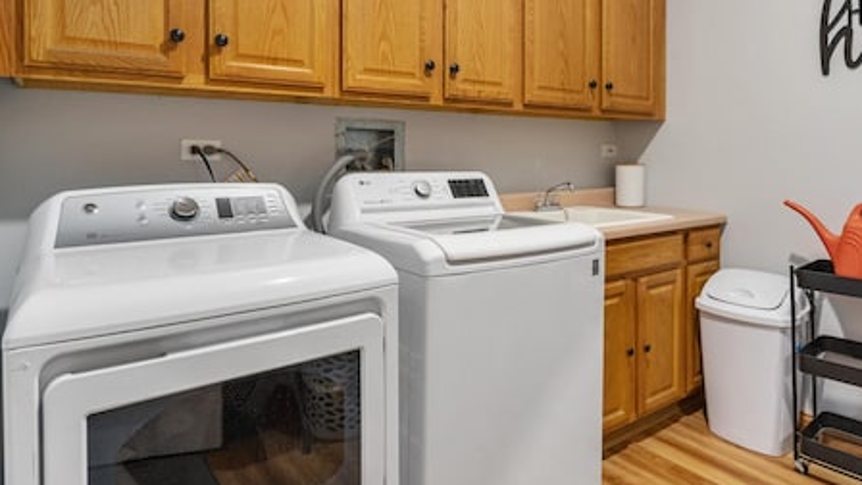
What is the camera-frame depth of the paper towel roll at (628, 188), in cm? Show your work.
Edge pixels: (630, 163), (630, 208)
Actual size parallel to the image plane: about 23.2 cm
Size in the image = 208 - 163 = 45 px
Focal length: about 580 px
Distance from the camera = focal length * actual size / size in the image = 580 * 23.2 / 45 = 299.0 cm
